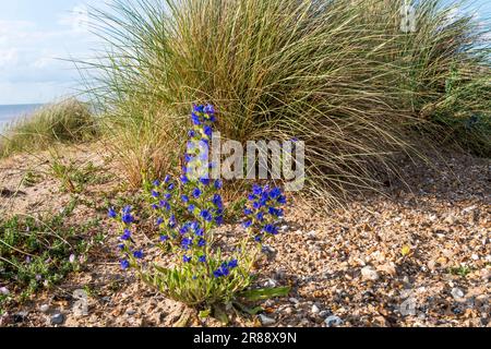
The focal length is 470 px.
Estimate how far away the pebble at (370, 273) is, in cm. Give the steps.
Edges: (360, 273), (377, 273)
Physical size ≈ 7.9 cm
Size in pixels = 377 - 360 = 17 px
Depth = focal length * physical size / size in pixels = 470 * 7.9 / 17 = 218.4 cm
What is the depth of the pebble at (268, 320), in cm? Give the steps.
Edges: (258, 315), (275, 322)
Physical size ≈ 7.0 cm
Size in pixels = sqrt((275 - 258)^2 + (322 - 315)^2) = 18 px
Depth = focal length * physical size / size in pixels = 470 * 7.0 / 18 = 182.8 cm
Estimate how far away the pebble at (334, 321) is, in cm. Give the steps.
Edges: (324, 321), (342, 320)
Physical size ≈ 7.4 cm
Size in pixels = sqrt((342 - 324)^2 + (321 - 320)^2) = 18 px
Depth = focal length * physical size / size in pixels = 470 * 7.4 / 18 = 193.2 cm
